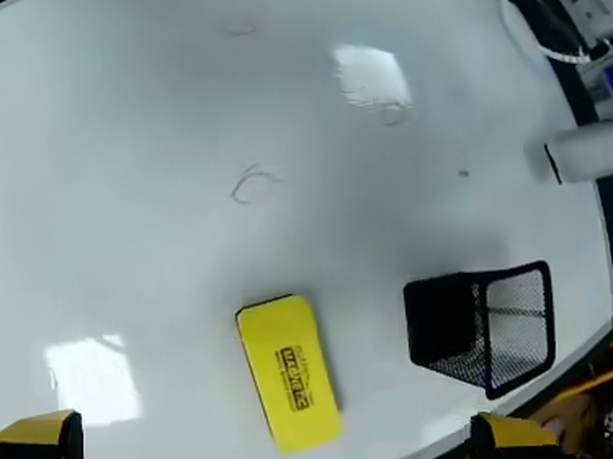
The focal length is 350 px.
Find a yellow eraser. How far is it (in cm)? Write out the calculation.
Position in the image: (277, 329)
Opposite edges: (255, 384), (324, 364)
Span in the image = √((324 − 255)² + (384 − 364)²) = 72 px
Actual span ≈ 4.9 cm
Depth = focal length × actual span ÷ span in the image = 350 × 4.9 ÷ 72 = 23.8 cm
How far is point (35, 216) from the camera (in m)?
0.221
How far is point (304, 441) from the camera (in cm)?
22.3
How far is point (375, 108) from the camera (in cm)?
27.8
